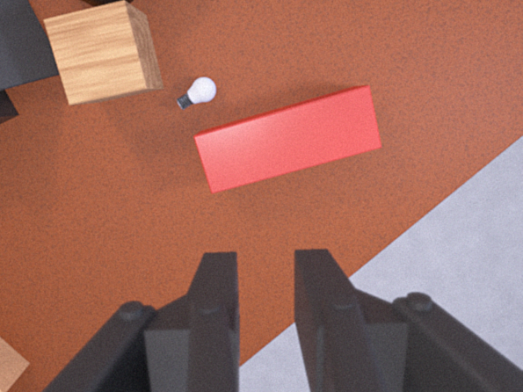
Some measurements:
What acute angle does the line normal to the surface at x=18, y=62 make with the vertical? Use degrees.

52 degrees.

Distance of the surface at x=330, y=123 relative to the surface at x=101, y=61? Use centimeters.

18.2 cm.

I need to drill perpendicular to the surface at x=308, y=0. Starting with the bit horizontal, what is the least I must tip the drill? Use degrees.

90 degrees.

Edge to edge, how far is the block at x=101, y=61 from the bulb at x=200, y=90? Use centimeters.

1.5 cm.

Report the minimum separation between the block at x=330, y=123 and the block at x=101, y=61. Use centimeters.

4.9 cm.

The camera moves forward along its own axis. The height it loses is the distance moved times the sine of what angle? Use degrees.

76 degrees.

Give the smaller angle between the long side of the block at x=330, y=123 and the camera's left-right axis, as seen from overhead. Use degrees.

15 degrees.

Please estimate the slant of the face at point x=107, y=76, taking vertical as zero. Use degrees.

90 degrees.

